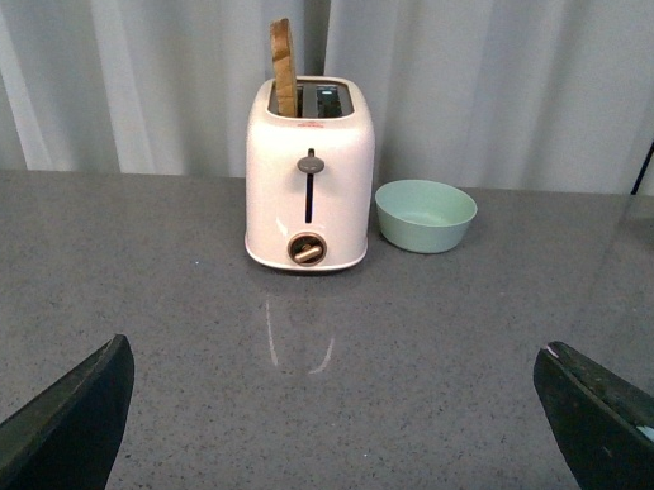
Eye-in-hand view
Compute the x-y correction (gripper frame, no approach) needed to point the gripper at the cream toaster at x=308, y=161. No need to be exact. right 1 cm and down 9 cm
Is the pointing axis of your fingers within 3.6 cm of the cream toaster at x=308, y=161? no
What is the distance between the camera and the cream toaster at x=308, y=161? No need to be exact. about 45 cm
